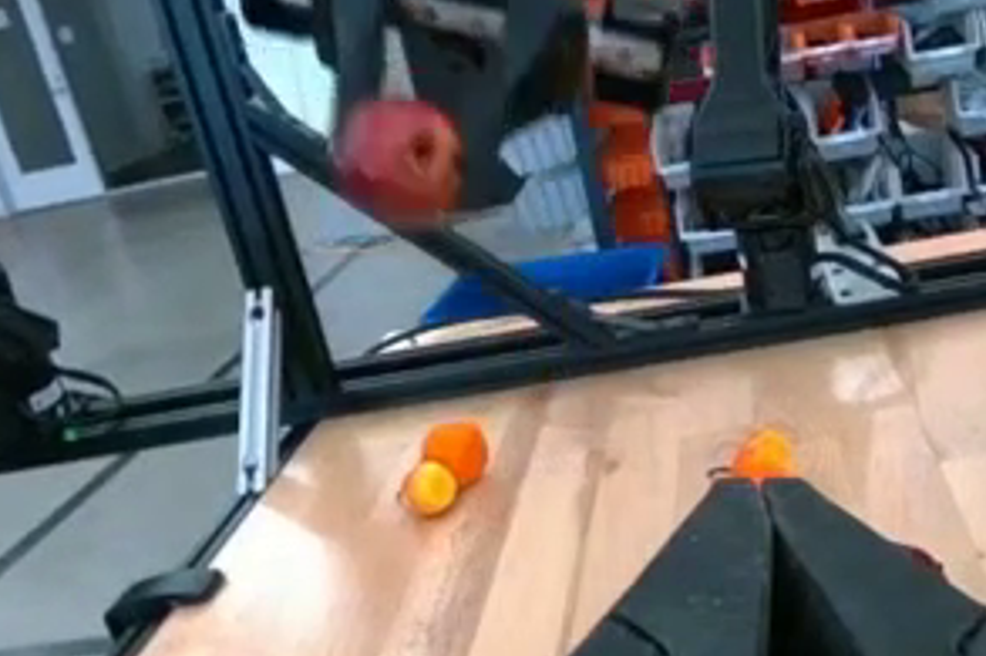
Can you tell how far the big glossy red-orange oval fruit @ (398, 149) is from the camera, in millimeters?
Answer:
400
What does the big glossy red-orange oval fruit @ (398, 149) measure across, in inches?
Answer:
1.8
